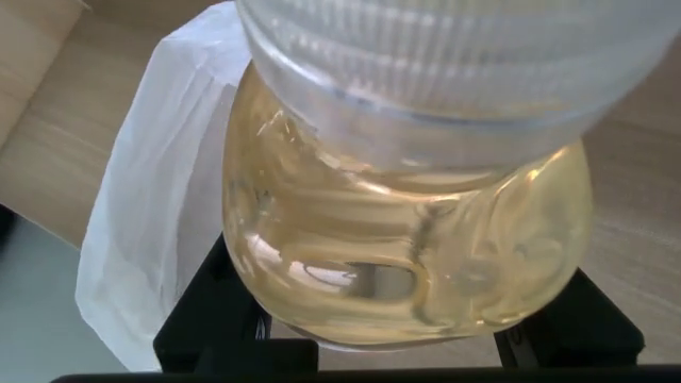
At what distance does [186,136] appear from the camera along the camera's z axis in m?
0.40

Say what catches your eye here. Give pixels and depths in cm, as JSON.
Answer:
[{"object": "bag", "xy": [160, 245], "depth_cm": 39.5}]

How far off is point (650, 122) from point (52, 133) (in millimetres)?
734

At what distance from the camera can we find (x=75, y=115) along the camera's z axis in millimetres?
502

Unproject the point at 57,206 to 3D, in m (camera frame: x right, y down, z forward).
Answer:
(-0.372, 0.023, 0.456)

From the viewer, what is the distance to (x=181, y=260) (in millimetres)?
392

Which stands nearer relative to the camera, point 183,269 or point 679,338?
point 679,338

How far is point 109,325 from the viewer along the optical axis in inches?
12.82

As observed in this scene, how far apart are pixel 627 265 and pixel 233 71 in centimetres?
41.4

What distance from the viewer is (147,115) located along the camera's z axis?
0.35 meters

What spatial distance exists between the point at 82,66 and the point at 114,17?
95 mm

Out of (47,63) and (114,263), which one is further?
(47,63)

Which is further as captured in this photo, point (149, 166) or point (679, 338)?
point (149, 166)

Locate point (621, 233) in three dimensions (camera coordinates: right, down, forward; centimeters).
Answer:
(25.2, 4.0, 30.7)

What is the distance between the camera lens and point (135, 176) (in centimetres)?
35.8

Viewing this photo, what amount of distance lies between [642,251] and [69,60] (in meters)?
0.77

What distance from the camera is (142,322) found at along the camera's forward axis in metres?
0.34

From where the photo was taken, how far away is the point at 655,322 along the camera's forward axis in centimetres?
28.5
